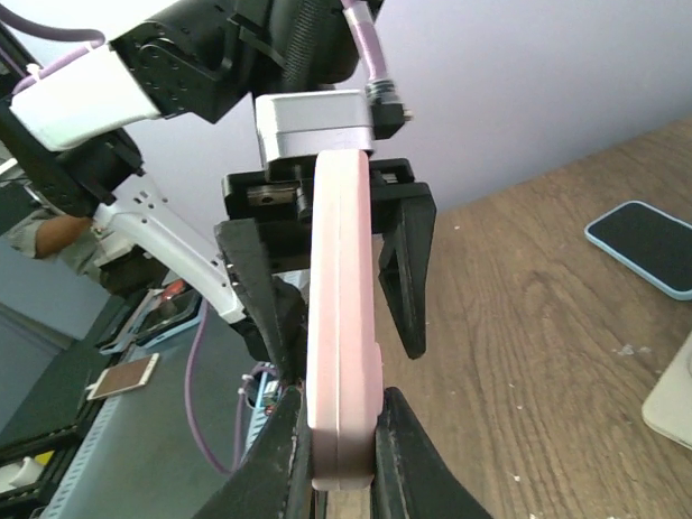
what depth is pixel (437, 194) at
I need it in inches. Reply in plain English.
I'd say 31.3 inches.

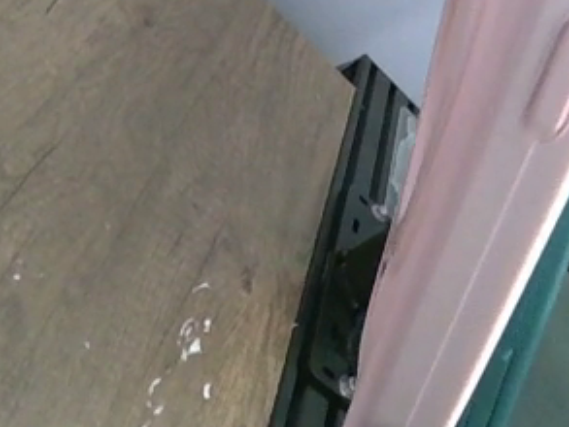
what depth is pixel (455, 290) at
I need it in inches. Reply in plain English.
I'd say 3.2 inches.

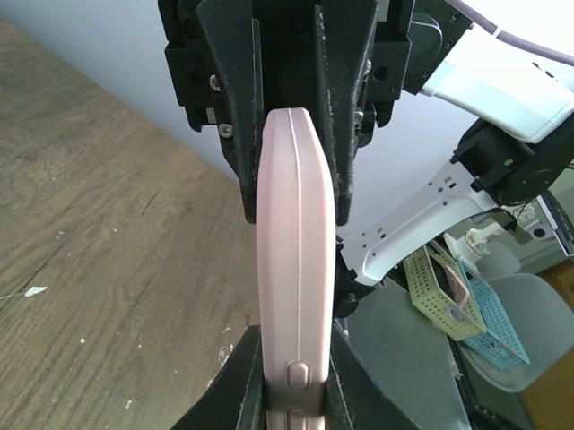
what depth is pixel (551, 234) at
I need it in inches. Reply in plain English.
I'd say 32.3 inches.

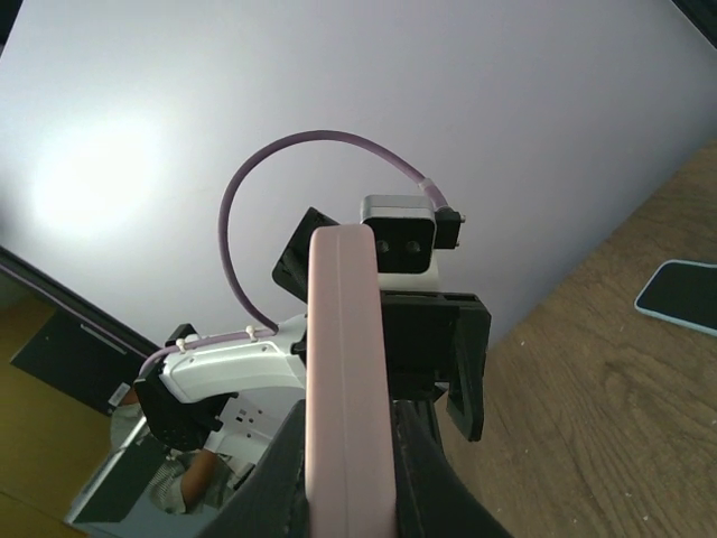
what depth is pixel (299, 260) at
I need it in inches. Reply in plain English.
I'd say 13.4 inches.

